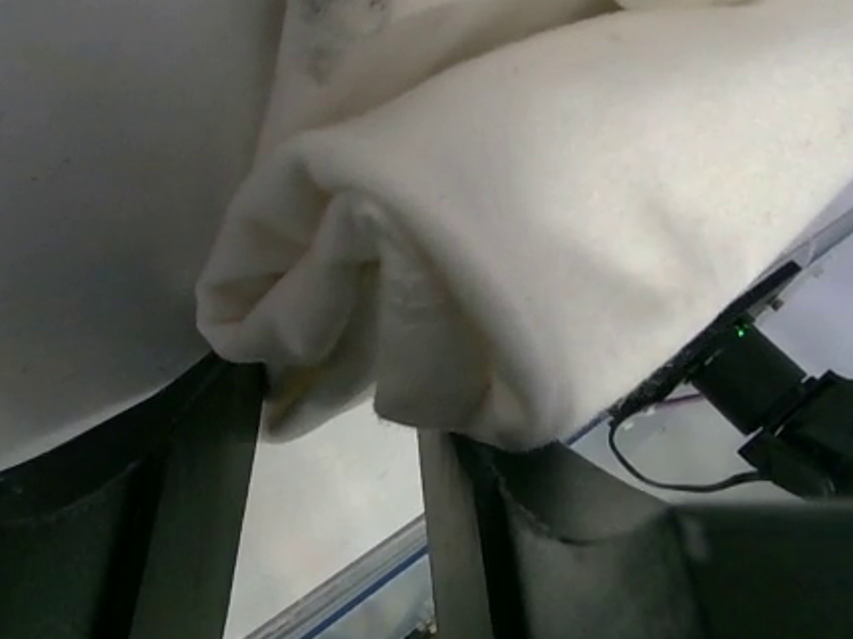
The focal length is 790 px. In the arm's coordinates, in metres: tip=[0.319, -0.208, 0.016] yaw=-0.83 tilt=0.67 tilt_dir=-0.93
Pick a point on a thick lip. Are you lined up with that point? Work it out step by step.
Thick lip: pixel (529, 271)
Spot straight below the gripper: (303, 312)
Offset right in the picture ≈ 0.007 m
Offset up in the picture ≈ 0.056 m
Picture right, in the arm's axes = (cos(yaw), sin(yaw)) = (cos(-0.83), sin(-0.83)) = (0.675, -0.738)
Picture up, in the arm's axes = (-sin(yaw), cos(yaw)) = (0.738, 0.675)
Move = offset right · picture right + offset up · picture up = 0.007 · (0.675, -0.738) + 0.056 · (0.738, 0.675) = (0.046, 0.033) m
Target = tip + move = (0.319, -0.208) + (0.046, 0.033) = (0.365, -0.175) m
Length of the move = √(0.046² + 0.033²) = 0.057 m
Lined up (within 0.02 m)? 0.057 ≥ 0.02, so no
